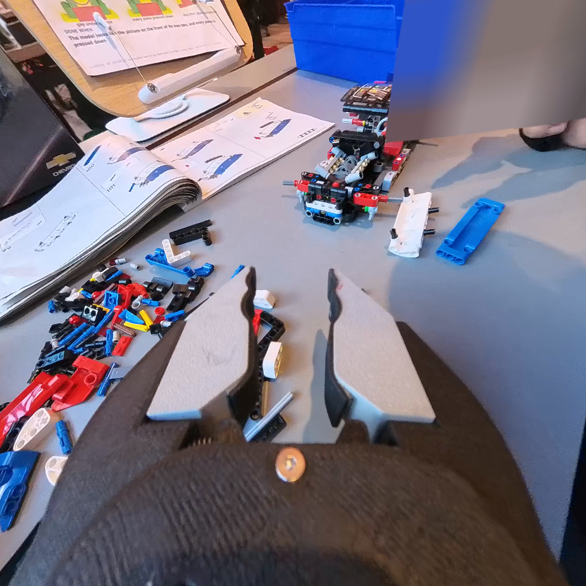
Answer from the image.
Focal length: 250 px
Q1. Which one is closer up, the blue flat panel located at (x=471, y=230) or the blue bin located at (x=342, y=41)?
A1. blue flat panel

Q2. Order the grey table located at (x=475, y=348) and the open instruction booklet located at (x=126, y=184) by distance to the camera: which is closest?
A2. grey table

Q3. How long would a straight line from the grey table located at (x=475, y=348) to the open instruction booklet located at (x=126, y=184) be? Measure in centimetres. Just the number.
A3. 37.7

Q4. How far back from pixel (x=275, y=260) is the clipped sheet located at (x=152, y=48) along the optical axis? Measure in centimetres. Just the number.
A4. 12.5

Q5. The part-built car model located at (x=345, y=178) — depth? Measure in centimetres. Just the number.
A5. 24.4

Q6. Need depth of pixel (x=143, y=178) from the camera. Measure in centimetres. Just the number.
A6. 28.2

